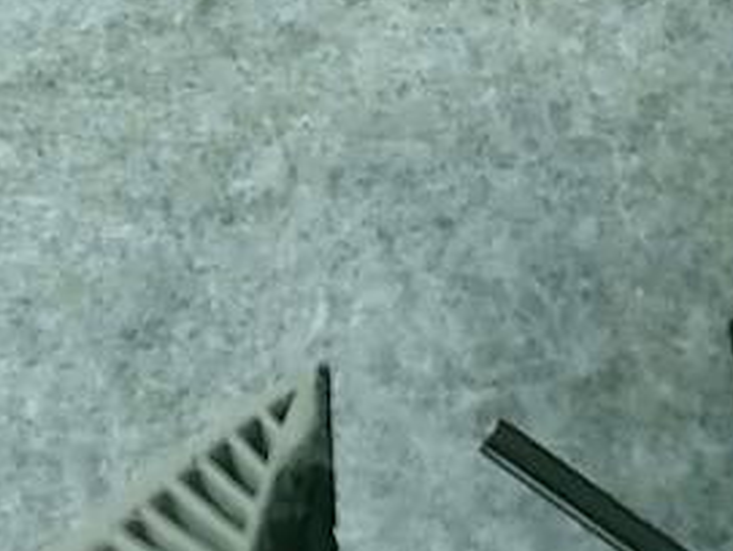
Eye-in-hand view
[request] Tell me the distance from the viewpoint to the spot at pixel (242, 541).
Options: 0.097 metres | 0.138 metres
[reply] 0.097 metres
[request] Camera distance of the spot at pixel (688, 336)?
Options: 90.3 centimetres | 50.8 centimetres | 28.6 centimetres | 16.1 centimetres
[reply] 16.1 centimetres
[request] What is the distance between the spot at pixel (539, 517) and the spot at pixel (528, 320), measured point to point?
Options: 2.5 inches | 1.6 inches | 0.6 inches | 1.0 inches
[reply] 1.0 inches
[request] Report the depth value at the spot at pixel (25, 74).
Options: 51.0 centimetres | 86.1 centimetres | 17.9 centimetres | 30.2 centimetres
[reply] 17.9 centimetres
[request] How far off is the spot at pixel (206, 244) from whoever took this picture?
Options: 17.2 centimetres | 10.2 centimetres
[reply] 17.2 centimetres
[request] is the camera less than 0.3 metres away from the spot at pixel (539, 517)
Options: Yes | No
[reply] Yes
